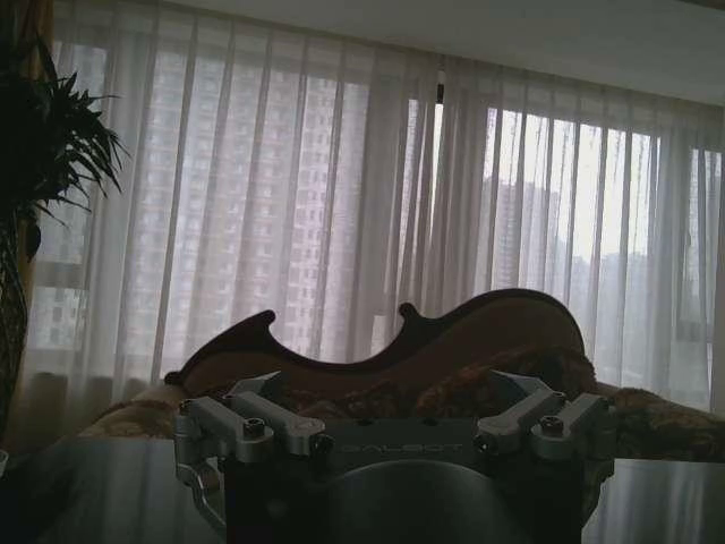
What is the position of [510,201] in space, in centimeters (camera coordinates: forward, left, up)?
(248.4, -82.2, 41.7)

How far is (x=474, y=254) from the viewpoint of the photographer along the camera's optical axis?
243.4 centimetres

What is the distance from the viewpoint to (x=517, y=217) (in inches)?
97.91

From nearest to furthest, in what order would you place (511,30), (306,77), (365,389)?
(365,389) < (511,30) < (306,77)

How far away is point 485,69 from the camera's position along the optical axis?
248.6 centimetres

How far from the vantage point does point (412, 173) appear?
2384 mm

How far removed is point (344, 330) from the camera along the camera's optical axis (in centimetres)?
227.9

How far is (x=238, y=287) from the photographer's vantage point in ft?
7.201

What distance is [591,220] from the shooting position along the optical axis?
8.364 ft

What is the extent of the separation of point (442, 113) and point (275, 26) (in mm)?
975

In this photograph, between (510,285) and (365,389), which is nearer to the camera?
(365,389)

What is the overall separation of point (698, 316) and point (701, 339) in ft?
0.451

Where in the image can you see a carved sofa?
(453, 340)

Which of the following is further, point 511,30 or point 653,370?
point 653,370

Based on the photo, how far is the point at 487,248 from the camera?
8.033 feet

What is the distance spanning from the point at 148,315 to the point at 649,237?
110.01 inches

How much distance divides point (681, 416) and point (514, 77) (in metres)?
1.966

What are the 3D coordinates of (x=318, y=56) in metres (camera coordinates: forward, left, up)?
(2.305, 0.229, 1.140)
